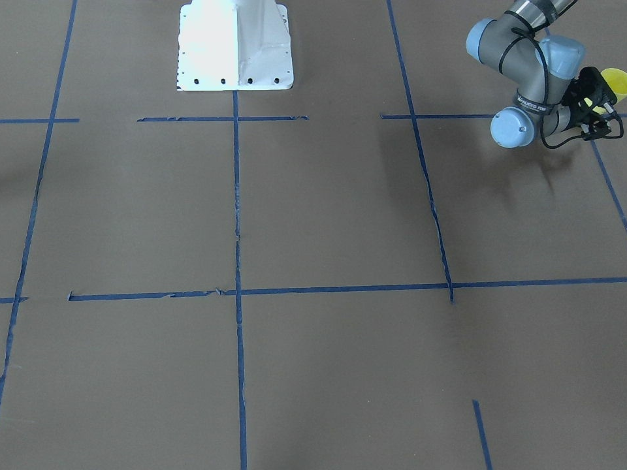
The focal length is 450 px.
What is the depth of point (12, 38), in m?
1.063
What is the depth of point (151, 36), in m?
1.083
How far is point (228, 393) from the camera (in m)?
0.762
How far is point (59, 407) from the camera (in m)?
0.746
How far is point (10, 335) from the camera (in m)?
0.786
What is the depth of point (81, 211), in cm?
88.7
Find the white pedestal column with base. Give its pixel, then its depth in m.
(223, 45), 1.000 m
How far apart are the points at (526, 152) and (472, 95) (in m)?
0.182
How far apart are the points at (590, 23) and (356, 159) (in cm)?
79.7
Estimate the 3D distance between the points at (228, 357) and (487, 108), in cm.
81.3
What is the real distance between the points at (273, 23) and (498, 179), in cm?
60.1
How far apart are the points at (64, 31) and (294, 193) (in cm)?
69.2
